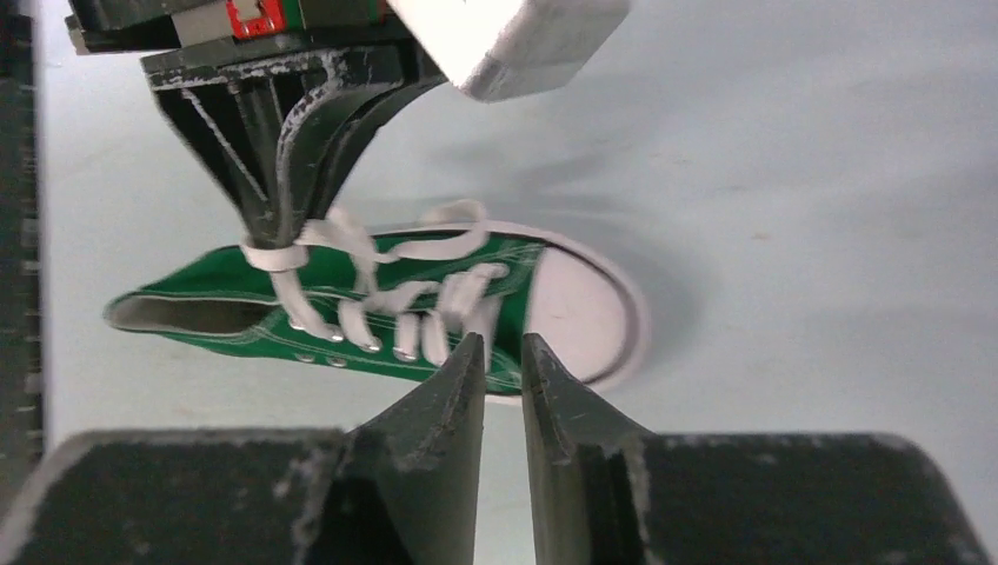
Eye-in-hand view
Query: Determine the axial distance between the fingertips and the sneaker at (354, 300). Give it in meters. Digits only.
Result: 0.061
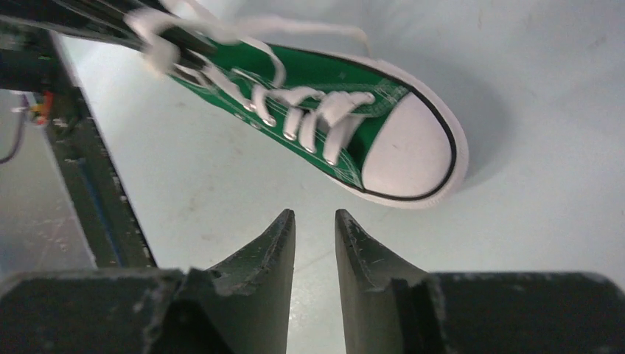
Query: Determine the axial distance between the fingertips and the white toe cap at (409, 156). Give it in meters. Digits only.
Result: 0.058
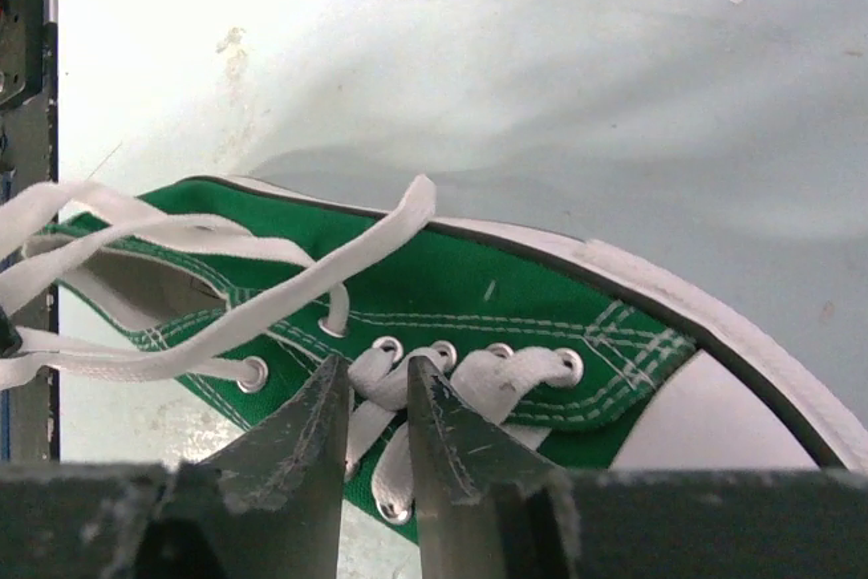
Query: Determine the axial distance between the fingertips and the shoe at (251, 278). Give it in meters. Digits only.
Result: 0.031
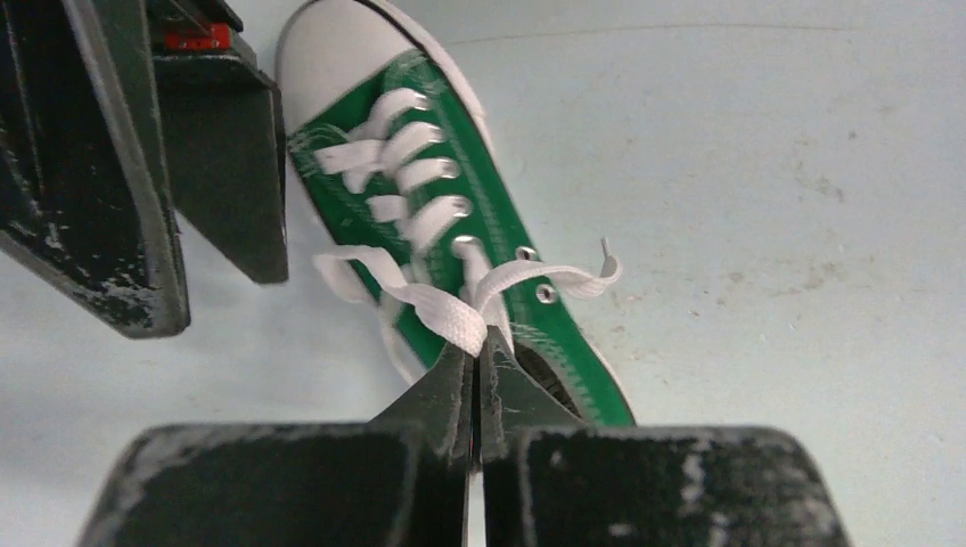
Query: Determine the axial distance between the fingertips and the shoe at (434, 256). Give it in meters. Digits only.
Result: 0.042
